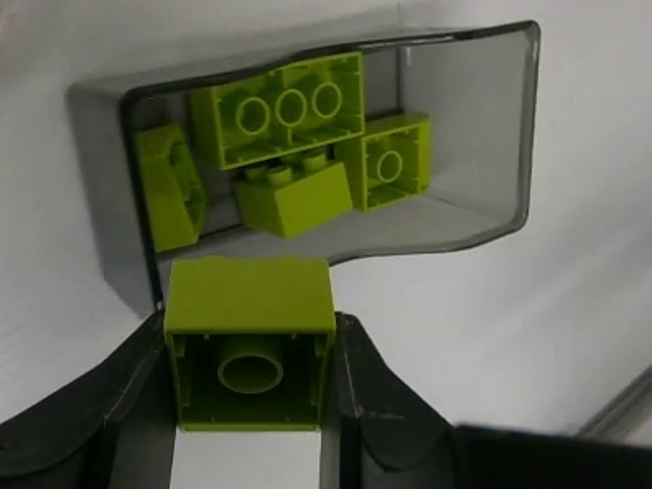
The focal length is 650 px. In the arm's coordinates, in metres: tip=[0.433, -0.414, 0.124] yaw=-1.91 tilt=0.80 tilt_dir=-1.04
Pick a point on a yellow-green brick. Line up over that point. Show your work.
Yellow-green brick: pixel (249, 295)
Where the gripper would land: (163, 284)
Gap right in the picture: about -0.005 m (measured in the arm's xy plane; from this camera angle, the point appears right of the landing spot)
Gap up in the picture: about 0.014 m
Picture right, in the arm's axes = (cos(yaw), sin(yaw)) = (cos(-1.91), sin(-1.91)) = (-0.333, -0.943)
Picture up, in the arm's axes = (-sin(yaw), cos(yaw)) = (0.943, -0.333)
Move = gap right * picture right + gap up * picture up = -0.005 * (-0.333, -0.943) + 0.014 * (0.943, -0.333) = (0.015, 0.000) m
Goal = tip + move = (0.433, -0.414) + (0.015, 0.000) = (0.448, -0.414) m
Length of the move = sqrt(0.015^2 + 0.000^2) = 0.015 m
Lined up before the move (within 0.02 m)? 0.015 < 0.02, so yes
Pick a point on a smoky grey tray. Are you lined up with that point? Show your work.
Smoky grey tray: pixel (522, 130)
Where the gripper would land: (163, 284)
Gap right in the picture: about 0.150 m
Gap up in the picture: about 0.035 m
Picture right, in the arm's axes = (cos(yaw), sin(yaw)) = (cos(-1.91), sin(-1.91)) = (-0.333, -0.943)
Picture up, in the arm's axes = (-sin(yaw), cos(yaw)) = (0.943, -0.333)
Move = gap right * picture right + gap up * picture up = 0.150 * (-0.333, -0.943) + 0.035 * (0.943, -0.333) = (-0.017, -0.153) m
Goal = tip + move = (0.433, -0.414) + (-0.017, -0.153) = (0.416, -0.567) m
Length of the move = sqrt((-0.017)^2 + (-0.153)^2) = 0.154 m
Lined up (within 0.02 m)? 0.154 >= 0.02, so no
